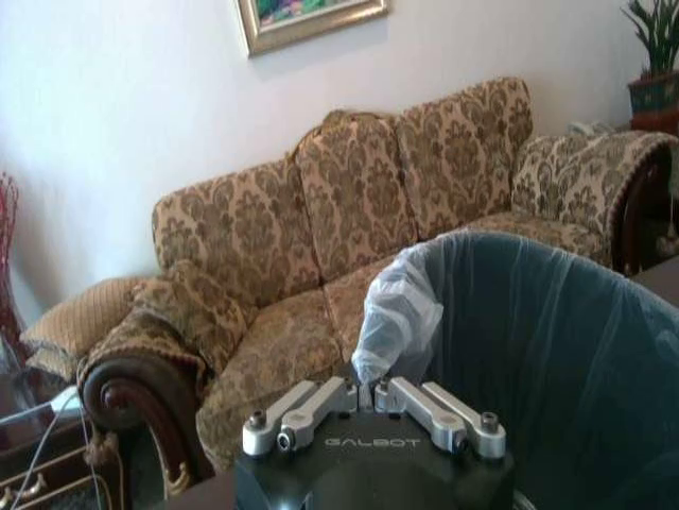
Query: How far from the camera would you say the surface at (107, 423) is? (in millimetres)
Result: 1161
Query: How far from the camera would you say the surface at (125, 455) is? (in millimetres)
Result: 1234
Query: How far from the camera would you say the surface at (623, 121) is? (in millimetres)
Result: 2289
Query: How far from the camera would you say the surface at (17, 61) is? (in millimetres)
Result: 1677
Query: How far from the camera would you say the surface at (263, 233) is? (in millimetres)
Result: 1700
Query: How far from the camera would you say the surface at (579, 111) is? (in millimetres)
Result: 2252
